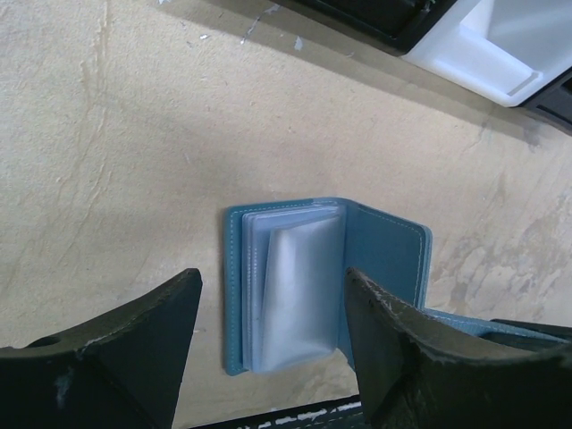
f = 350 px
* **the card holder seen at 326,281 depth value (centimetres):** 20.6
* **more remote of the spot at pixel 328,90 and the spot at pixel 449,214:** spot at pixel 449,214
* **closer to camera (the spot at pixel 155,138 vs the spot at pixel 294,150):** spot at pixel 155,138
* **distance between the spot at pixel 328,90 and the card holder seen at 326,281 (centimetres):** 11.4
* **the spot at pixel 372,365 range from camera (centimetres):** 10.0
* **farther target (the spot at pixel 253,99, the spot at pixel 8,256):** spot at pixel 253,99
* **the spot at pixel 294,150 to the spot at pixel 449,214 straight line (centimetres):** 16.2
